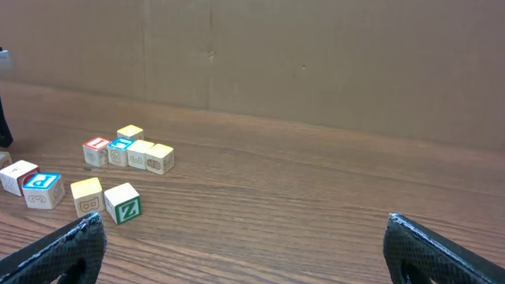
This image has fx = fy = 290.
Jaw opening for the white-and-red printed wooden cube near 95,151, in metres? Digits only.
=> 0.03
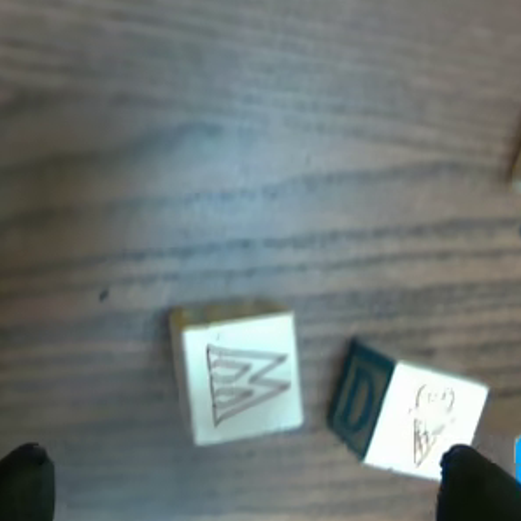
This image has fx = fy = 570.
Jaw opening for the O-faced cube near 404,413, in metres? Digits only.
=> 0.04
